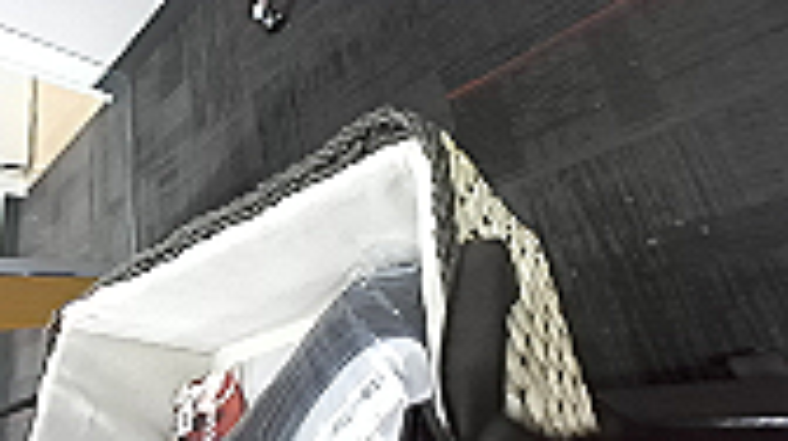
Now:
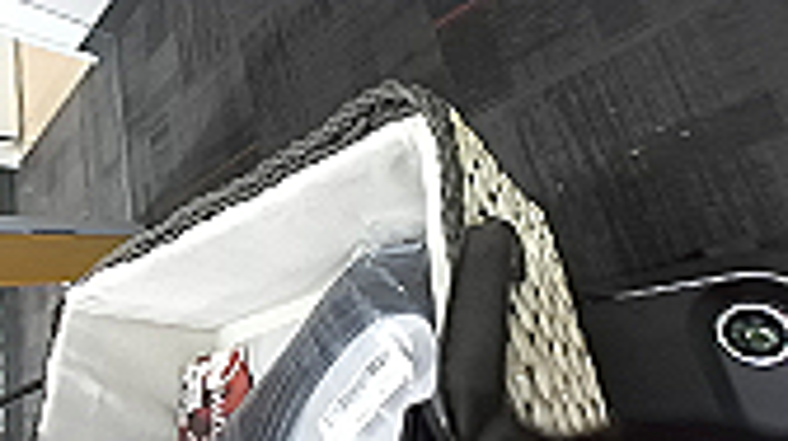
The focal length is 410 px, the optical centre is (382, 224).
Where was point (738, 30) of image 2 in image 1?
[759, 131]
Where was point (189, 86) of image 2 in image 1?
[199, 133]
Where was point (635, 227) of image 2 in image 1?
[653, 322]
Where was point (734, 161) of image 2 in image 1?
[757, 264]
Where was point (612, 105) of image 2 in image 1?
[629, 194]
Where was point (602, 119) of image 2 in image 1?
[618, 207]
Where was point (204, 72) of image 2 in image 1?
[214, 120]
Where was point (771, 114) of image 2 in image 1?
out of view
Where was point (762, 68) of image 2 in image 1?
[784, 171]
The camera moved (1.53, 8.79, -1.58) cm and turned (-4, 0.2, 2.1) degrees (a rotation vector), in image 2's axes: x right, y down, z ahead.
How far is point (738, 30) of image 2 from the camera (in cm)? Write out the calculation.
Match in image 1: (759, 131)
Lens distortion: small
Without the rotation = (759, 131) rotated by (4, -0.2, -2.1) degrees = (760, 87)
Disparity in y = 87 - 30 = 57 px
Pixels from centre = 87 - 224 = -137 px
Depth = (focal length × move down - pixels from centre × move ahead) / disparity = (410 × 8.79 - (-137) × (-1.58)) / 57 = (3603.9 - 216.46) / 57 = 3387.44 / 57 = 59.4 cm
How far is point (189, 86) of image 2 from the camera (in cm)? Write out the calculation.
Match in image 1: (199, 133)
Lens distortion: small
Without the rotation = (199, 133) rotated by (4, -0.2, -2.1) degrees = (190, 109)
Disparity in y = 109 - 86 = 23 px
Pixels from centre = 109 - 224 = -115 px
Depth = (focal length × move down - pixels from centre × move ahead) / disparity = (410 × 8.79 - (-115) × (-1.58)) / 23 = (3603.9 - 181.7) / 23 = 3422.2 / 23 = 148.8 cm
